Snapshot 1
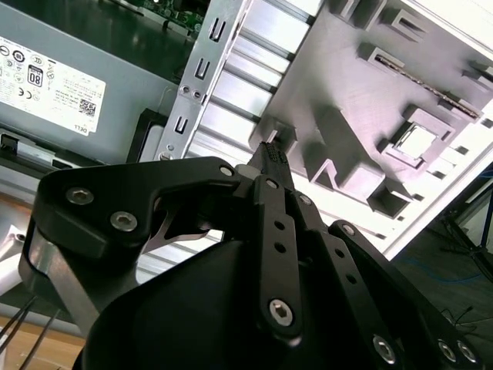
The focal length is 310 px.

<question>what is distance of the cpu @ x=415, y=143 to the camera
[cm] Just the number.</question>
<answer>35.5</answer>
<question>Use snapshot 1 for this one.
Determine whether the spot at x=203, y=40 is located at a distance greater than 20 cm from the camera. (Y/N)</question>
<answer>N</answer>
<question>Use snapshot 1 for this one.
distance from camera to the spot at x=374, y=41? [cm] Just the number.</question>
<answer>31.1</answer>
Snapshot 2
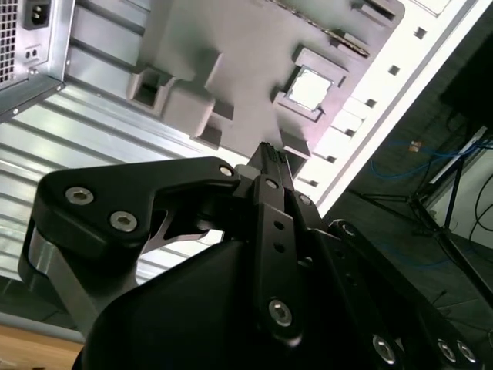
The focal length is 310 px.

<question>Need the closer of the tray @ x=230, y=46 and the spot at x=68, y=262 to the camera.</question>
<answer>spot at x=68, y=262</answer>
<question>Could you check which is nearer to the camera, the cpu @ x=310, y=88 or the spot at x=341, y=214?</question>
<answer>cpu @ x=310, y=88</answer>
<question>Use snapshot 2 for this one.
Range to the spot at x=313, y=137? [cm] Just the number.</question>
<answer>35.9</answer>
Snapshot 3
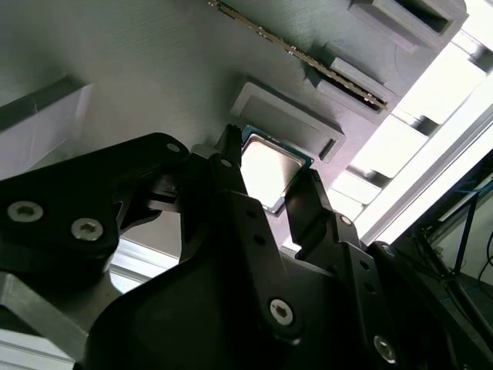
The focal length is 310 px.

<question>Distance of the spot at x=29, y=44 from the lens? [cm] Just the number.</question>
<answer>14.4</answer>
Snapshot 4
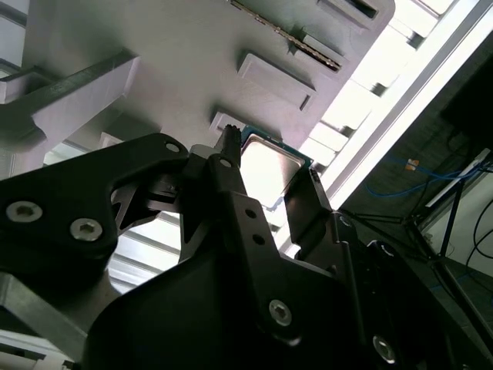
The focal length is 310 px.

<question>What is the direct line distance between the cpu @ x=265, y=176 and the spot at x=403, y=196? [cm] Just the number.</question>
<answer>133.9</answer>
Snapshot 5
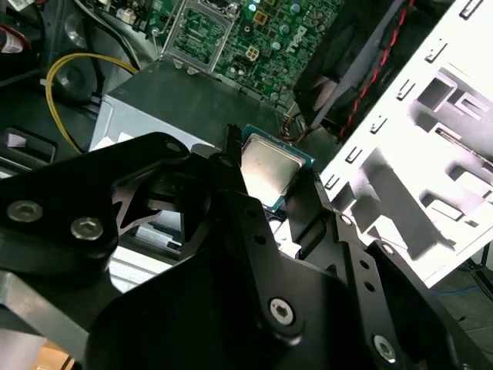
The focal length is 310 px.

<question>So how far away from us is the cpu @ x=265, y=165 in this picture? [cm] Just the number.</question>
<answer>14.7</answer>
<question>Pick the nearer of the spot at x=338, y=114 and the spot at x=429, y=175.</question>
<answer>spot at x=338, y=114</answer>
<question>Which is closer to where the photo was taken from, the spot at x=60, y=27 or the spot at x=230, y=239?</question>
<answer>spot at x=230, y=239</answer>
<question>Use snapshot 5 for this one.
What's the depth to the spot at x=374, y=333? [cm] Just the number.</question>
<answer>7.0</answer>
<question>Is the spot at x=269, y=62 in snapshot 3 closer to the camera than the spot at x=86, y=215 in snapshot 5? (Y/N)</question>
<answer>N</answer>
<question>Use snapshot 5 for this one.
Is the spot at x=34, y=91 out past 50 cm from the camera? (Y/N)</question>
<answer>N</answer>
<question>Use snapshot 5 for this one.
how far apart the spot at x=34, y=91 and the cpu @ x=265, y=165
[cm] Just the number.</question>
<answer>31.0</answer>
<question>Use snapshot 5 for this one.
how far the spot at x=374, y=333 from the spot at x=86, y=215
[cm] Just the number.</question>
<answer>7.1</answer>
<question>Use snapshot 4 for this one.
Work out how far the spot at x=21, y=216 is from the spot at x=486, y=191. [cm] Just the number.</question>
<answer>143.1</answer>
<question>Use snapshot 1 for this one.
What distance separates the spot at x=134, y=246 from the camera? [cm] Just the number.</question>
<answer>7.1</answer>
